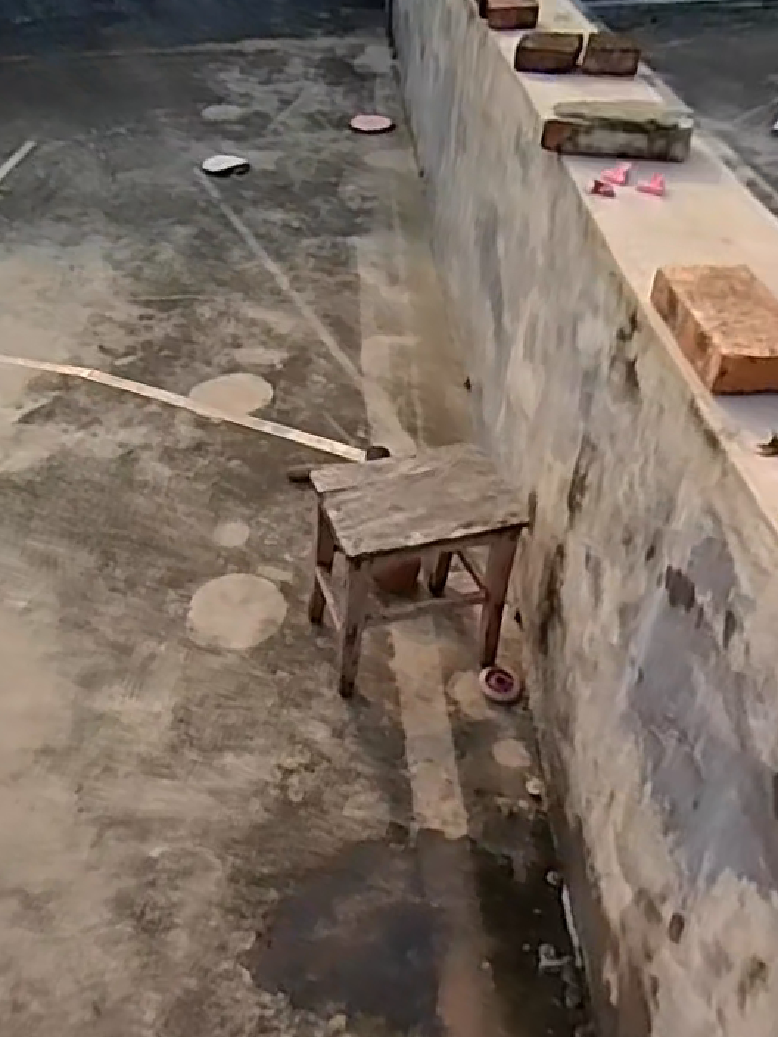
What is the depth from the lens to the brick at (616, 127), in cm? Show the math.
Opposite edges: (543, 124), (692, 133)
Actual size parallel to the image plane ≈ 25.6 cm
Apparent size = √((692 - 543)² + (133 - 124)²) = 149 px
Focal length ≈ 840 px
Distance = focal length × actual size / apparent size = 840 × 25.6 / 149 = 144.3 cm
